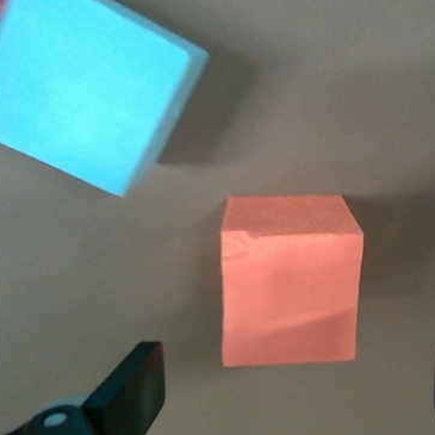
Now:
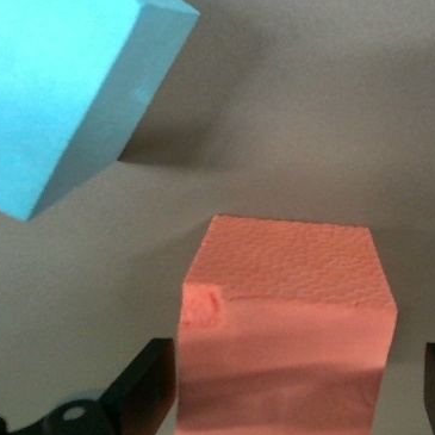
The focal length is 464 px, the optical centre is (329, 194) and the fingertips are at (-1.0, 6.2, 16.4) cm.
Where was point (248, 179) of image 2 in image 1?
[251, 167]
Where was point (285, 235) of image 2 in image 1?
[282, 203]
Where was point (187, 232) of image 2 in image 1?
[210, 212]
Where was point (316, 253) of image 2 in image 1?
[306, 210]
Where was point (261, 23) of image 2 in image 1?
[252, 56]
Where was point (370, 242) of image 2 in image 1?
[342, 202]
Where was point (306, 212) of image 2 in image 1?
[295, 188]
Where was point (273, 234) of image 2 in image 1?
[274, 203]
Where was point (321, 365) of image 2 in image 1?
[317, 276]
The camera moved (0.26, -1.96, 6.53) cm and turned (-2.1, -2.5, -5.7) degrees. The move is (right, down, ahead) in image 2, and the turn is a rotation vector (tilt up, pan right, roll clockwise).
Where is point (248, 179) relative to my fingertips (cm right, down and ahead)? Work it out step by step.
Same point in image 1: (251, 167)
Lens distortion: small
Without the rotation = (251, 167) rotated by (2.1, 2.5, 5.7) degrees = (275, 144)
Disparity in y = 144 - 179 = -35 px
Pixels from centre = 144 - 194 = -50 px
Depth = (focal length * move down - pixels from centre * move ahead) / disparity = (464 * (-1.96) - (-50) * 6.53) / (-35) = (-909.44 - (-326.5)) / (-35) = -582.94 / (-35) = 16.7 cm
Right of the camera = (x - centre x) * depth / focal length = (248 - 329) * 16.7 / 464 = -2.9 cm
Down from the camera = (y - centre y) * depth / focal length = (179 - 194) * 16.7 / 464 = -0.5 cm
Offset = (right, down, depth) - fingertips = (-2.9, -0.5, 16.7) - (-1.0, 6.2, 16.4) = (-1.9, -6.7, 0.3) cm
Would the fingertips close on that exact spot? no
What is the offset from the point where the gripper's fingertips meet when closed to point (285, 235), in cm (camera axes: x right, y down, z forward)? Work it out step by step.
Same point in image 1: (282, 203)
Lens distortion: small
Without the rotation = (282, 203) rotated by (2.1, 2.5, 5.7) degrees = (303, 182)
Disparity in y = 182 - 235 = -53 px
Pixels from centre = 182 - 194 = -12 px
Depth = (focal length * move down - pixels from centre * move ahead) / disparity = (464 * (-1.96) - (-12) * 6.53) / (-53) = (-909.44 - (-78.36)) / (-53) = -831.08 / (-53) = 15.7 cm
Right of the camera = (x - centre x) * depth / focal length = (285 - 329) * 15.7 / 464 = -1.5 cm
Down from the camera = (y - centre y) * depth / focal length = (235 - 194) * 15.7 / 464 = 1.4 cm
Offset = (right, down, depth) - fingertips = (-1.5, 1.4, 15.7) - (-1.0, 6.2, 16.4) = (-0.5, -4.8, -0.7) cm
Would the fingertips close on that exact spot? no
